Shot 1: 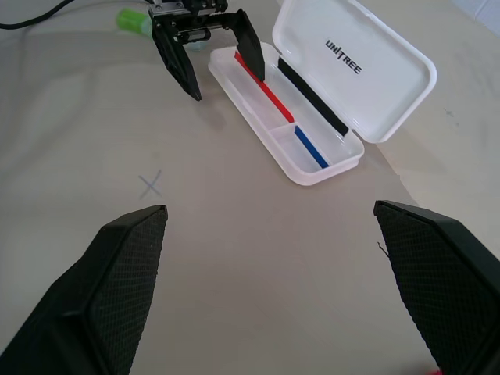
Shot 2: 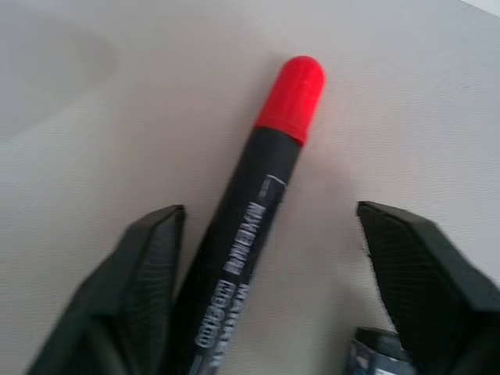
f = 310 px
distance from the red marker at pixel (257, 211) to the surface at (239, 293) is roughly 2.3 cm
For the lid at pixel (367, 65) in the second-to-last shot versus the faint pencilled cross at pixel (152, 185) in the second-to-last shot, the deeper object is the lid.
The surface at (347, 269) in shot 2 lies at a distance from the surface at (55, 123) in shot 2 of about 10.5 cm.
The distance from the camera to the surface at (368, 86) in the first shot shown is 29.0 cm.
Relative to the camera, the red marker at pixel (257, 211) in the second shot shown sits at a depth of 8.7 cm.
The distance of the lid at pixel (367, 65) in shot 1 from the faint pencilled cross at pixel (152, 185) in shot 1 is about 22.1 cm.
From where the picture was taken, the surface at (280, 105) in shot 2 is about 9.7 cm away.
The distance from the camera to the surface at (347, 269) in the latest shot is 9.5 cm.
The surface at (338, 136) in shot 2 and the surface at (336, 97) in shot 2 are 1.5 cm apart.
